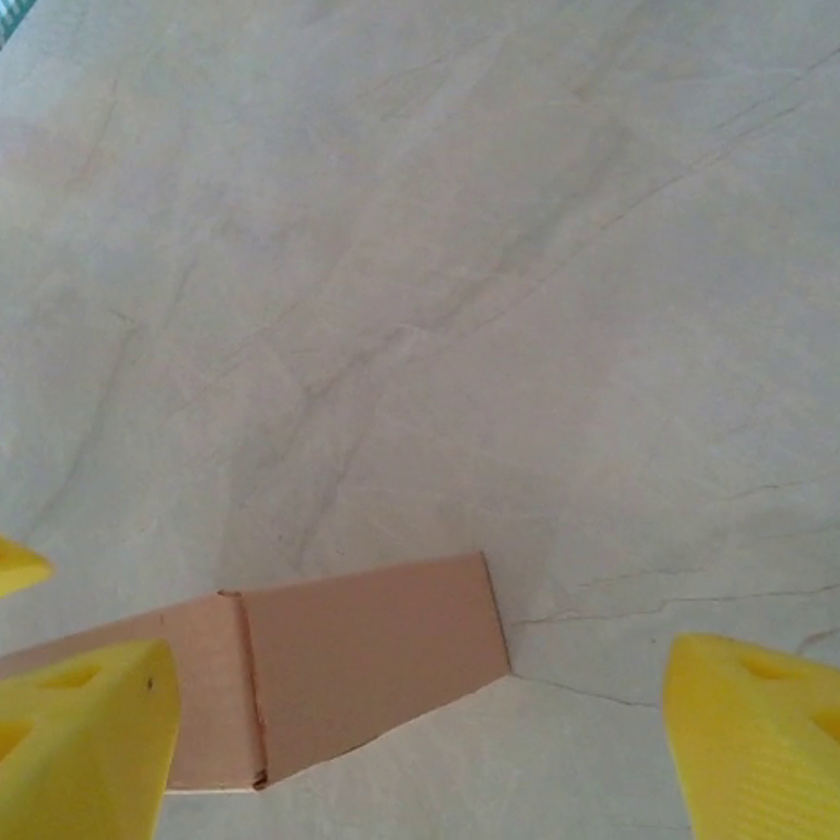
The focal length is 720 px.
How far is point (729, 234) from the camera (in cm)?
19.5
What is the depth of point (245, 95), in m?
0.33
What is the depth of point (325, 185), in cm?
29.5
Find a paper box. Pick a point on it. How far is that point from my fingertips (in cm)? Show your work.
Where the fingertips would meet: pixel (417, 675), depth ≈ 9.3 cm
Paper box: pixel (302, 671), depth ≈ 16.6 cm
Ahead = object depth - fingertip depth = 16.6 - 9.3 = 7.3 cm
Right of the fingertips ≈ -2.6 cm
Down from the fingertips ≈ 2.7 cm
Distance = sqrt(ahead^2 + right^2 + down^2) = sqrt(7.3^2 + (-2.6)^2 + 2.7^2) = 8.2 cm
